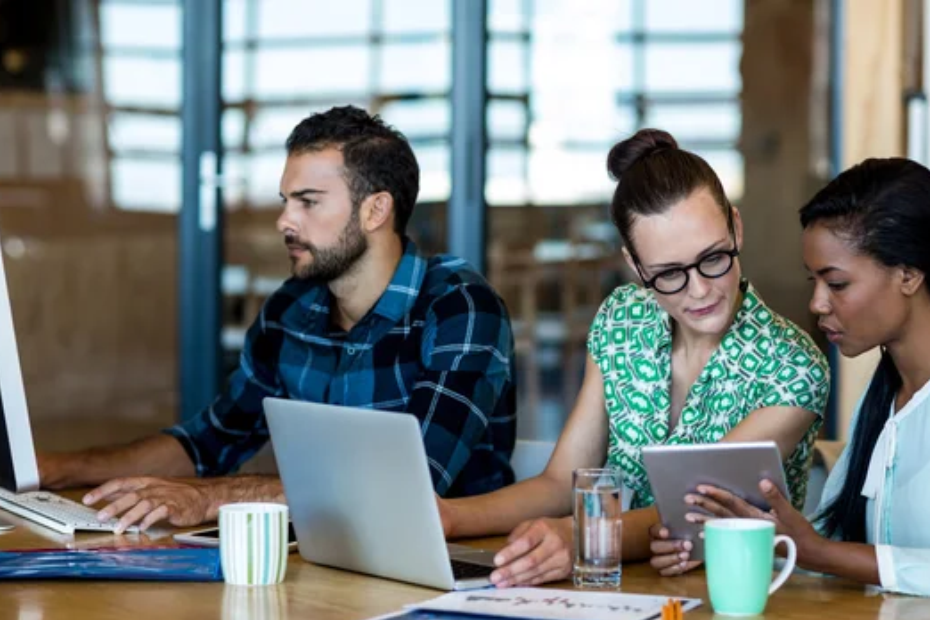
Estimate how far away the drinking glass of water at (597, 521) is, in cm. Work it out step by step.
Endpoints: (597, 468), (597, 589)
Physical size ≈ 13.3 cm
Size in pixels = 589 − 468 = 121 px
Focal length ≈ 1560 px
Depth = focal length × physical size / size in pixels = 1560 × 13.3 / 121 = 171.5 cm
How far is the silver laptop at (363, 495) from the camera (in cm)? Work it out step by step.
Endpoints: (265, 399), (488, 583)
Physical size ≈ 31.8 cm
Size in pixels = √((488 − 265)² + (583 − 399)²) = 289 px
Depth = focal length × physical size / size in pixels = 1560 × 31.8 / 289 = 171.7 cm
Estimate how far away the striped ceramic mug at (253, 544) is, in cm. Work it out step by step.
Endpoints: (253, 502), (253, 586)
Physical size ≈ 9.2 cm
Size in pixels = 586 − 502 = 84 px
Depth = focal length × physical size / size in pixels = 1560 × 9.2 / 84 = 170.9 cm
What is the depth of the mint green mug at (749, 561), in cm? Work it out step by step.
Endpoints: (749, 518), (749, 616)
Physical size ≈ 9.6 cm
Size in pixels = 616 − 518 = 98 px
Depth = focal length × physical size / size in pixels = 1560 × 9.6 / 98 = 152.8 cm
